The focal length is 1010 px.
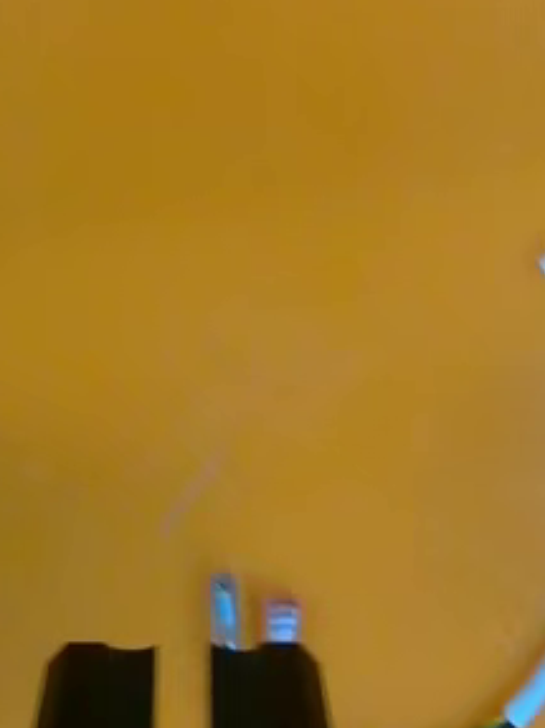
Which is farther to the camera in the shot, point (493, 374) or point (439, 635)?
point (439, 635)

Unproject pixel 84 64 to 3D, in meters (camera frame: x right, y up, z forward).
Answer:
(-0.031, 0.050, 0.162)

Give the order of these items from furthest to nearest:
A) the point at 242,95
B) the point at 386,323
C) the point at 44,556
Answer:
the point at 44,556 → the point at 386,323 → the point at 242,95

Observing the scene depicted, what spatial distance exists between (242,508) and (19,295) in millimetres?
61

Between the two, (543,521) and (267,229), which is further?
(543,521)

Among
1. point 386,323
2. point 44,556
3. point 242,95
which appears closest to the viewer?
point 242,95

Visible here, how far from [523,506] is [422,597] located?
0.028 meters

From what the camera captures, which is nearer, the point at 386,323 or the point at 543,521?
the point at 386,323

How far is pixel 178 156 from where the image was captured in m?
0.170

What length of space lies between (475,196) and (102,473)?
0.289 feet

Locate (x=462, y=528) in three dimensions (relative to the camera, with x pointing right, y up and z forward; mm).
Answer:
(37, -31, 209)

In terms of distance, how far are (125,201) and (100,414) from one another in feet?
0.142

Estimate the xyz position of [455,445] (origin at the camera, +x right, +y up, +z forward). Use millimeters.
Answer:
(34, -15, 200)

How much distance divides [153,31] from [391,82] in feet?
0.135

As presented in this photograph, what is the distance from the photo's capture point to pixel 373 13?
0.160 meters

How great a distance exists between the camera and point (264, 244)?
0.178 metres

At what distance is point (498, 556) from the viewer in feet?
0.697

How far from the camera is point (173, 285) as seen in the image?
0.181 m

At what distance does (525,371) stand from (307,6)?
80mm

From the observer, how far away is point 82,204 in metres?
0.173

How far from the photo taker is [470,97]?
0.167 m

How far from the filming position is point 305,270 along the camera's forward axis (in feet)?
0.594

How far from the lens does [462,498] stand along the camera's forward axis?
206mm
